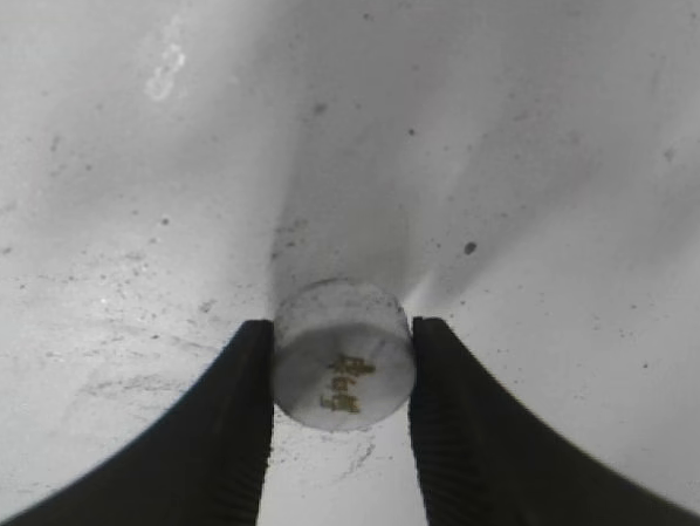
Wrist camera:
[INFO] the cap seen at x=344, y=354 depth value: 10.4 cm
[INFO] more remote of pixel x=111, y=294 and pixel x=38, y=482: pixel x=38, y=482
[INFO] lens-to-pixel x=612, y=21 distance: 10.1 cm
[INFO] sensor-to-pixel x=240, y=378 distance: 9.2 cm
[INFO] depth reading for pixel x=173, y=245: 11.9 cm
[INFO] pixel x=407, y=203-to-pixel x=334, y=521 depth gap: 5.0 cm
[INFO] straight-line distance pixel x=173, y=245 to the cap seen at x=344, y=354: 4.3 cm
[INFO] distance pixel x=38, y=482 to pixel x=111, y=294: 6.4 cm
